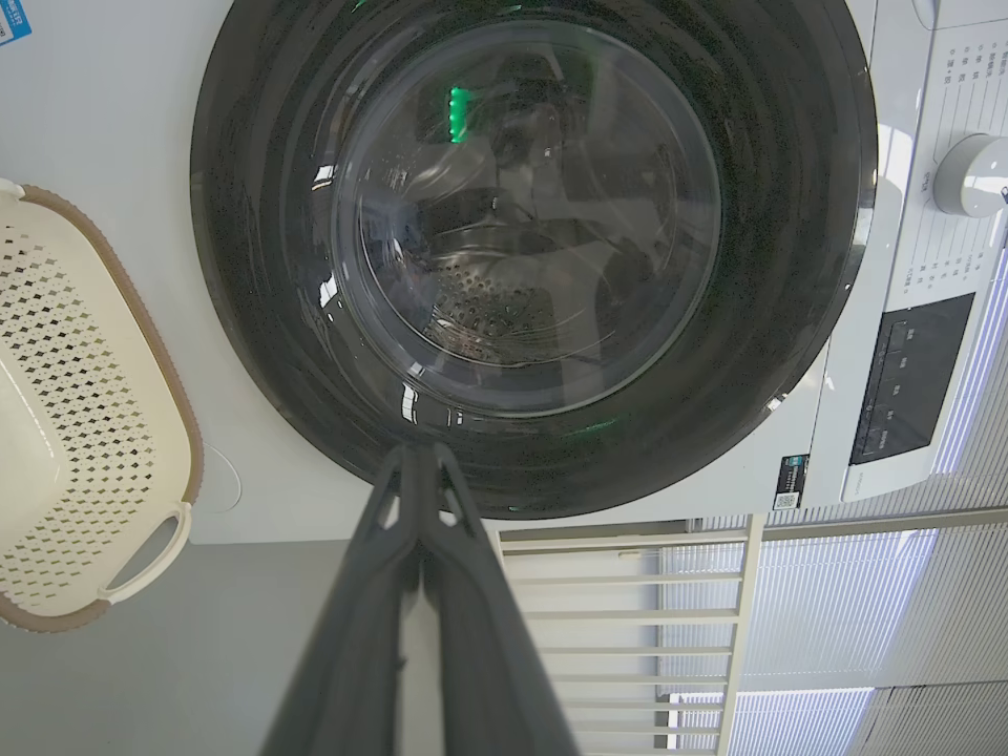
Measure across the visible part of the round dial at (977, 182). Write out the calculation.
Real size ≈ 5.1 cm
Opposite edges: (972, 218), (985, 133)
Size in the image = √((985 - 972)² + (218 - 133)²) = 86 px
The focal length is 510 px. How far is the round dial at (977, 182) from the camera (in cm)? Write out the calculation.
Depth = focal length × real size / size in the image = 510 × 5.1 / 86 = 30.2 cm
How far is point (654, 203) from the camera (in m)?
0.373
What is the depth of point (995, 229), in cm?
32.4
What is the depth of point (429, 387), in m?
0.459
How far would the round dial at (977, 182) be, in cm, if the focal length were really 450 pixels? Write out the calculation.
Depth = focal length × real size / size in the image = 450 × 5.1 / 86 = 26.7 cm
